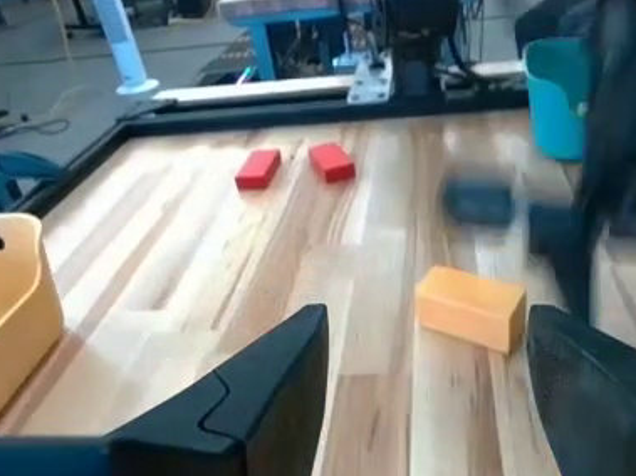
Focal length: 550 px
**How far ahead along the tool axis is the orange block from the TCP? Round it. Tell me briefly.**
Looking down the gripper's axis, the fingertips are behind the orange block by 7 inches.

**Can you confirm the orange block lies to the right of the end effector?**
Yes

